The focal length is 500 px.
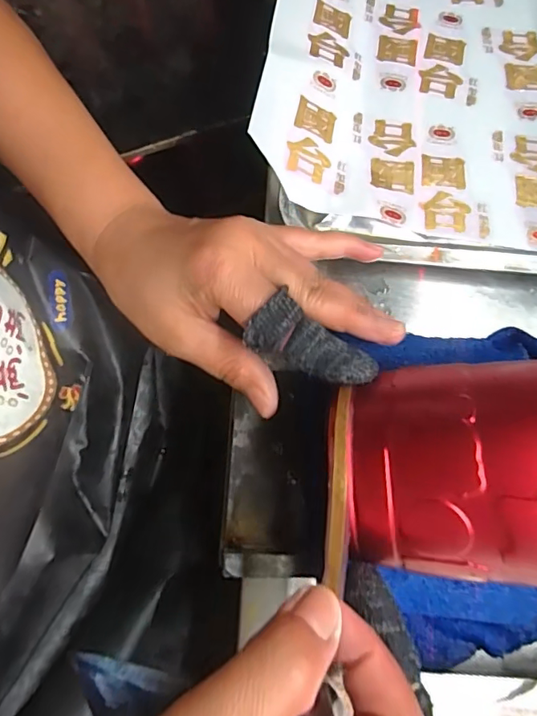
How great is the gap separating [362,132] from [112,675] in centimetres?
31.6

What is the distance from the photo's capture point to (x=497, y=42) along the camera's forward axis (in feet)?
1.134

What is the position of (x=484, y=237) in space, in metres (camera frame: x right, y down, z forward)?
(0.145, -0.082, 0.317)

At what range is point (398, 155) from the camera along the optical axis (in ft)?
1.083

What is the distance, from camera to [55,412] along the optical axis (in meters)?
0.273

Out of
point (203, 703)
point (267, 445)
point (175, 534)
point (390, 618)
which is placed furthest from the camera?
point (175, 534)

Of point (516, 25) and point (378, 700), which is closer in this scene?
point (378, 700)

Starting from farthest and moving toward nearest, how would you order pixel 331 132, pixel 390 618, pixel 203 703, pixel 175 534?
pixel 175 534 → pixel 331 132 → pixel 390 618 → pixel 203 703

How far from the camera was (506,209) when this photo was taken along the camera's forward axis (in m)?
0.321

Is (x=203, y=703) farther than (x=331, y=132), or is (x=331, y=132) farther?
(x=331, y=132)

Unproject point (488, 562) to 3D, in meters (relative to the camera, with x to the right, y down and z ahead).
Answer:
(0.079, 0.068, 0.196)

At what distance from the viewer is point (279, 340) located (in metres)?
0.225

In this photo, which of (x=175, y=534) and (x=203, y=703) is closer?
(x=203, y=703)

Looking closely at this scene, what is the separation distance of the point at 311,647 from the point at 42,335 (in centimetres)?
21.5

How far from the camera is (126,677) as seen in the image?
0.588ft

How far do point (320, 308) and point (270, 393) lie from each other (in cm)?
4.7

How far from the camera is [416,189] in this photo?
0.325m

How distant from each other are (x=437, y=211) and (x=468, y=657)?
245 millimetres

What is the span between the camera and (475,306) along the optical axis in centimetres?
32.3

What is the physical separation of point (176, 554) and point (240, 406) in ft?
0.410

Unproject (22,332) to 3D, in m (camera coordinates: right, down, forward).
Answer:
(-0.129, -0.018, 0.281)

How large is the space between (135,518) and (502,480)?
0.255 metres

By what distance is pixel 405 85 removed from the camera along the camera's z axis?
13.45 inches
